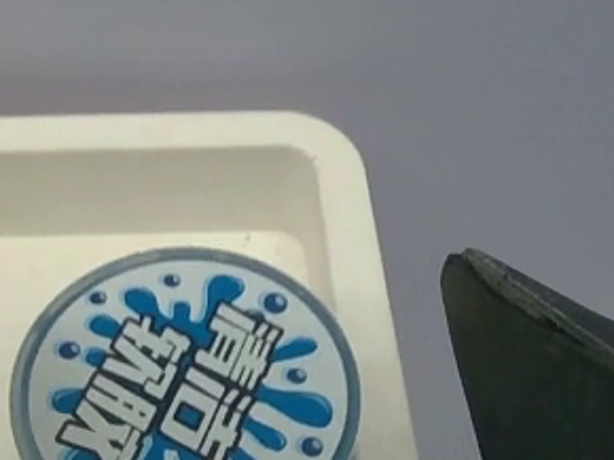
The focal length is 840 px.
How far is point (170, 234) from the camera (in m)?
0.273
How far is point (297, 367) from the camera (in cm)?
15.5
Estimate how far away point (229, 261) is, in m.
0.172
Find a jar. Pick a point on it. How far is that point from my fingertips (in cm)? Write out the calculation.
Where the fingertips would meet: pixel (199, 272), depth ≈ 14.9 cm
Jar: pixel (187, 386), depth ≈ 15.2 cm
Forward = object depth - fingertip depth = 15.2 - 14.9 = 0.3 cm
Right of the fingertips ≈ -0.2 cm
Down from the fingertips ≈ 2.1 cm
Total distance = sqrt(forward^2 + right^2 + down^2) = sqrt(0.3^2 + (-0.2)^2 + 2.1^2) = 2.1 cm
